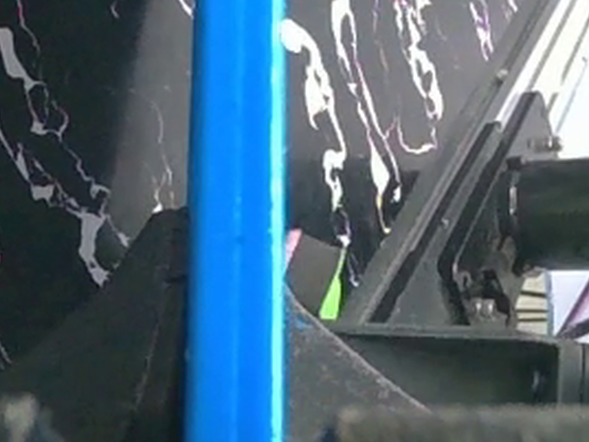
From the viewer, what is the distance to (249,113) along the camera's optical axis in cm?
6.6

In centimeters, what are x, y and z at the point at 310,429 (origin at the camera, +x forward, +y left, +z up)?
(7.5, -0.1, -1.6)

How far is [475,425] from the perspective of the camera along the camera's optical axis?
0.036 meters

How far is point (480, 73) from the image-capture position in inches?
21.61

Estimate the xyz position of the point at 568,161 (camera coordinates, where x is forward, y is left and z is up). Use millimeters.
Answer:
(534, -149, 34)

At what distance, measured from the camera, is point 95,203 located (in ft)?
0.869

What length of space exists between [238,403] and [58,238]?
200 millimetres

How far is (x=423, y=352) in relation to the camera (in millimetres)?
242

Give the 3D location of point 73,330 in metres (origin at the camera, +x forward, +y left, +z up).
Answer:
(0.099, 0.023, -0.011)

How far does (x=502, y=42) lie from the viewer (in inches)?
23.01

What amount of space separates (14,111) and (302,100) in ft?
0.494

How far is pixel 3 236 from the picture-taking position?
235mm

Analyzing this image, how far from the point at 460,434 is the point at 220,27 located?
0.132 feet

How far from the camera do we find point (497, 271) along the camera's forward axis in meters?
0.530

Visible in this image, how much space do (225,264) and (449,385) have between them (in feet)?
0.599

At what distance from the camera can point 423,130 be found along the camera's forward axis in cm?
47.0

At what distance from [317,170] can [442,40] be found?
0.531 feet
